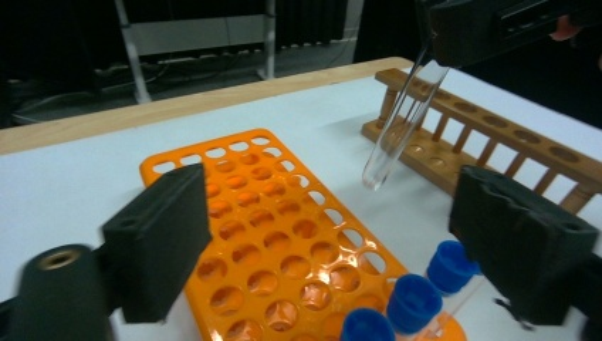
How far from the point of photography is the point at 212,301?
17.3cm

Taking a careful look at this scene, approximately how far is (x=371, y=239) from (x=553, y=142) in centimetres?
19.3

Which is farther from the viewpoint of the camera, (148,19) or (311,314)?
(148,19)

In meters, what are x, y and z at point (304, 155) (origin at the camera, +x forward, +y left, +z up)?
(0.365, -0.004, 0.018)

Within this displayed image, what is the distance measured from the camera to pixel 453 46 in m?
0.111

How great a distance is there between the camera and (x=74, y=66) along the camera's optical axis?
141.2cm

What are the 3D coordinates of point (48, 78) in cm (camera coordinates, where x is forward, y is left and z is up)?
(150.4, 124.0, 45.4)

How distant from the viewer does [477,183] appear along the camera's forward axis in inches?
3.07

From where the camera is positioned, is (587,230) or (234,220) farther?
(234,220)

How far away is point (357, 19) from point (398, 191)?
110.02 inches

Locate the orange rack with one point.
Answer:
(270, 228)

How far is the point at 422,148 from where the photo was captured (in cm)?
37.1

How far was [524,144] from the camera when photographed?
260 millimetres

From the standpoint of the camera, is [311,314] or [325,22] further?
[325,22]

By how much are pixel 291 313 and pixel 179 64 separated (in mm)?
2229

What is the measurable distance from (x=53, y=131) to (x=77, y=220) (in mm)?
203

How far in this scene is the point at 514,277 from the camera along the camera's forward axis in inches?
2.65

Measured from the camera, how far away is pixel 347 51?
2578 mm
